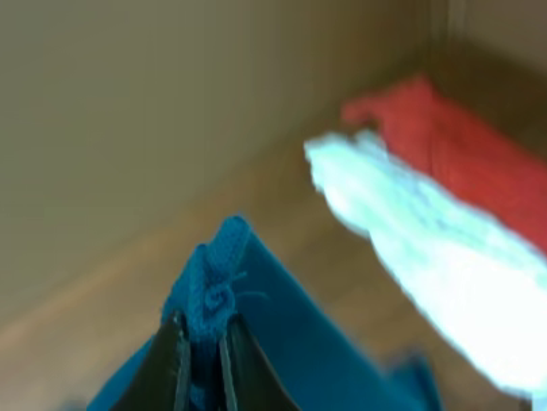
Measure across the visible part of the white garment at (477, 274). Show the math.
Actual span ≈ 14.2 cm
Opposite edges: (436, 326), (512, 232)
Apparent span = sqrt((512 - 436)^2 + (326 - 232)^2) = 121 px
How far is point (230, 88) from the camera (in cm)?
64.6
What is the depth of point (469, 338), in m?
0.463
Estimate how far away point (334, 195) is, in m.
0.650
